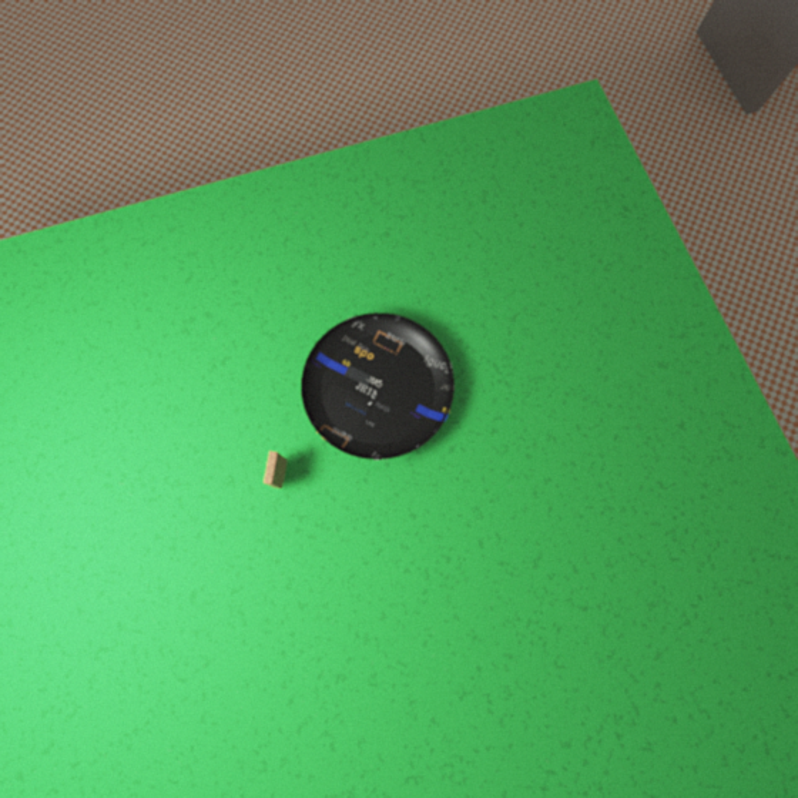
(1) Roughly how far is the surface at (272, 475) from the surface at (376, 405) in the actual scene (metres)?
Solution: Approx. 0.16 m
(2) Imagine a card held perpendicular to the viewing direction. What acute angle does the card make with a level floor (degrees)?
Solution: Approx. 15 deg
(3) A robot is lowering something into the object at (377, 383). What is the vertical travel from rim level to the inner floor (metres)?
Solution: Approx. 0.02 m
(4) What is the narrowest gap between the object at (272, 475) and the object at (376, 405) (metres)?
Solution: Approx. 0.05 m
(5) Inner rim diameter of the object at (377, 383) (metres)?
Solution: Approx. 0.20 m
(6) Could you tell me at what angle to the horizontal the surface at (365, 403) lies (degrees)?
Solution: Approx. 0 deg
